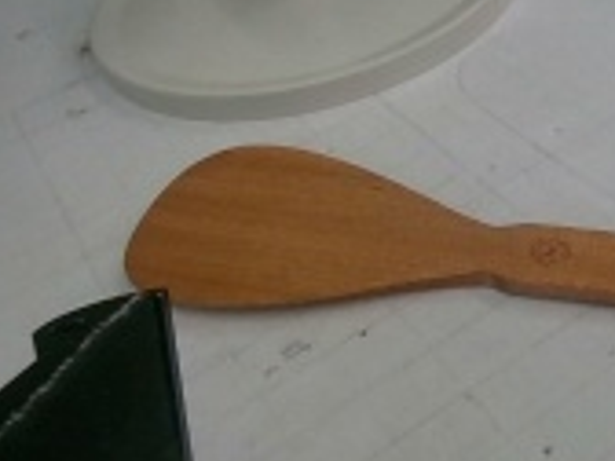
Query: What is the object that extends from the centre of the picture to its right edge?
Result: It is a wooden paddle or spatula with a broad, flat head.
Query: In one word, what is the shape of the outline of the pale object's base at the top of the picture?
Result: Rounded.
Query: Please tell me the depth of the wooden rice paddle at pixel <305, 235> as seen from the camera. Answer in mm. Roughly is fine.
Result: 268mm
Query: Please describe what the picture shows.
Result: The picture shows a wooden utensil with a broad, flat head lying on a marked white surface, with part of a pale rounded object above it and a dark green object at the lower left.
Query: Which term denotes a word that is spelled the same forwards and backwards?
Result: A palindrome.
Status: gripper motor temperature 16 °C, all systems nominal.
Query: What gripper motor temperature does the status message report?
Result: The reported gripper motor temperature is 16 °C.
